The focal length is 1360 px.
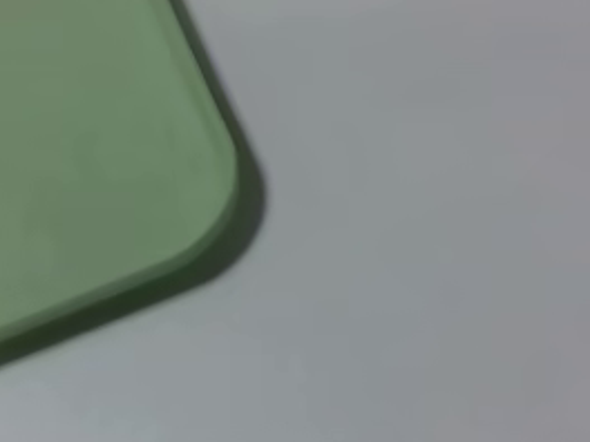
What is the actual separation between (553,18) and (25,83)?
175 mm

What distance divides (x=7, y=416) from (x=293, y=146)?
12.2 cm

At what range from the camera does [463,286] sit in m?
0.398

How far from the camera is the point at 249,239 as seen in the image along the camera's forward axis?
16.38 inches

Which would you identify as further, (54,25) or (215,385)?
(54,25)

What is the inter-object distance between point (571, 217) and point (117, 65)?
0.518 feet

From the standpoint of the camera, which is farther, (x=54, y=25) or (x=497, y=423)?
(x=54, y=25)

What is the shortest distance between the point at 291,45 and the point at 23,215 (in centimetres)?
10.5

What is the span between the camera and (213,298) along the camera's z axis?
1.337ft

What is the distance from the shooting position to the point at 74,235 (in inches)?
16.65

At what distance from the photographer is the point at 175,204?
0.423m

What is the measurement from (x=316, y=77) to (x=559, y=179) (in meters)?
0.086

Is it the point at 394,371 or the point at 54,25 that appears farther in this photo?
the point at 54,25

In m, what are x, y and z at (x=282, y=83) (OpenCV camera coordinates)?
(-0.004, -0.045, 0.444)

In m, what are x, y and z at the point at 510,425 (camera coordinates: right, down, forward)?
(0.058, 0.056, 0.375)

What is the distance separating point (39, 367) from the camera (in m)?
0.403

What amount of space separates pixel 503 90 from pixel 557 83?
0.016 metres

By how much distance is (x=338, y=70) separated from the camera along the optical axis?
44.3 centimetres

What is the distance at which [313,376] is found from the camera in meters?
0.390

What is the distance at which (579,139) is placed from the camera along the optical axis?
1.368 ft

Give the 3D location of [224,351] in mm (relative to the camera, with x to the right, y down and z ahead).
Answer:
(-21, 38, 398)
